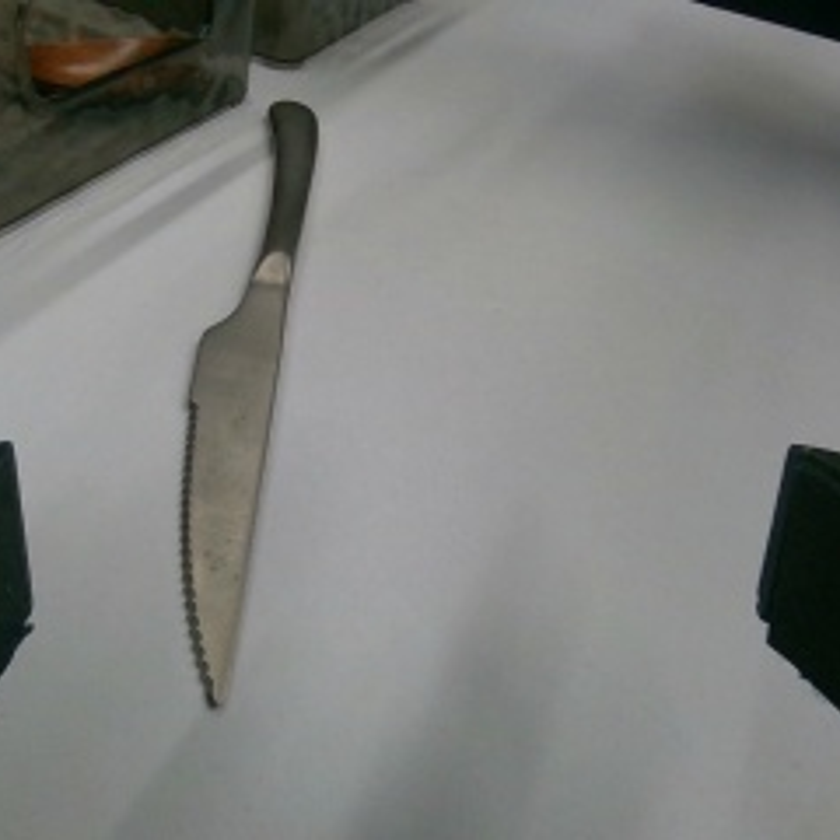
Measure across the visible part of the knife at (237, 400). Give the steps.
Physical size ≈ 2.1 cm
Opposite edges: (189, 393), (275, 407)
Apparent size = √((275 - 189)² + (407 - 393)²) = 87 px
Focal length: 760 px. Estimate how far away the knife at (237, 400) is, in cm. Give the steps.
Depth = focal length × physical size / apparent size = 760 × 2.1 / 87 = 18.3 cm
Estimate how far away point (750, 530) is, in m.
0.182
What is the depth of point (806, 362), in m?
0.232
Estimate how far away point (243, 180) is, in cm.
25.6
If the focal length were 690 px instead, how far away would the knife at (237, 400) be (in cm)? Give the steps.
Depth = focal length × physical size / apparent size = 690 × 2.1 / 87 = 16.7 cm
